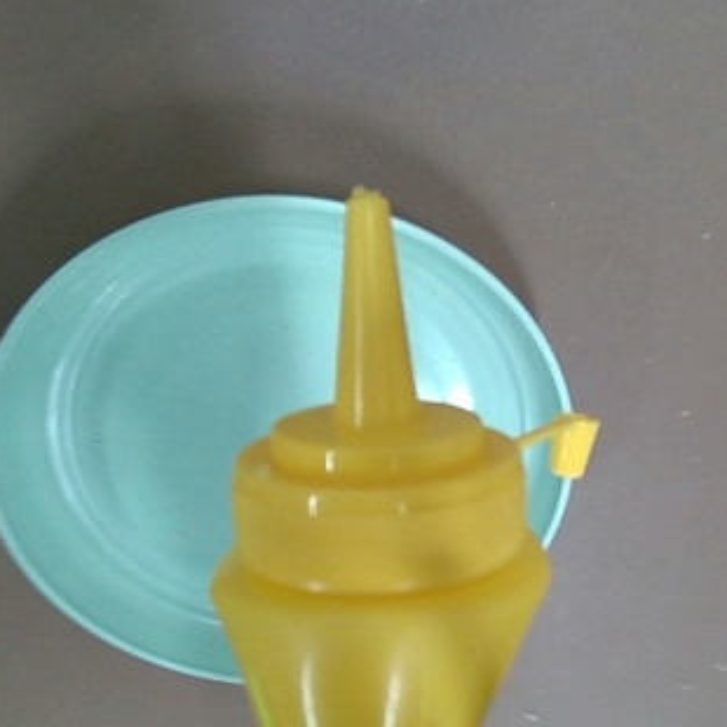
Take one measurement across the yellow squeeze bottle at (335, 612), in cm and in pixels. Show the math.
True size ≈ 3.6 cm
Edge pixels: (219, 574), (504, 668)
Size in pixels = √((504 - 219)² + (668 - 574)²) = 300 px
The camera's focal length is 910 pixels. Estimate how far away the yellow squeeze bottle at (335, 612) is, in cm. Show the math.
Depth = focal length · true size / size in pixels = 910 · 3.6 / 300 = 10.9 cm
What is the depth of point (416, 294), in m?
0.295
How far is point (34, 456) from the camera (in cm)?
30.3
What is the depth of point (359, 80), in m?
0.264
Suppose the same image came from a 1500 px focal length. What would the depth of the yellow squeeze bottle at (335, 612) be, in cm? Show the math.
Depth = focal length · true size / size in pixels = 1500 · 3.6 / 300 = 18.0 cm
